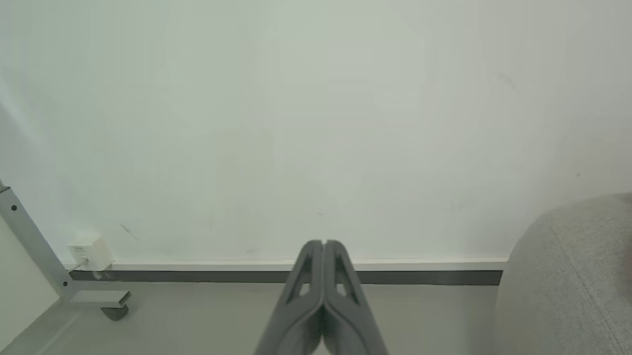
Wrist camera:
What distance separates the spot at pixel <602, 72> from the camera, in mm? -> 489 mm
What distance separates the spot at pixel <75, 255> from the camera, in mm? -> 866 mm
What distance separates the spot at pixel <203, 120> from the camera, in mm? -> 661 mm
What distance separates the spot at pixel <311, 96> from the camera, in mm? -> 597 mm
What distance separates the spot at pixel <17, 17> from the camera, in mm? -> 649 mm
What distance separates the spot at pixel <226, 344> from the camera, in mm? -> 663 mm
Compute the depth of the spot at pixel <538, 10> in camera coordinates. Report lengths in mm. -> 474 mm
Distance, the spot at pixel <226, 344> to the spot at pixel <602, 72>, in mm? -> 788 mm
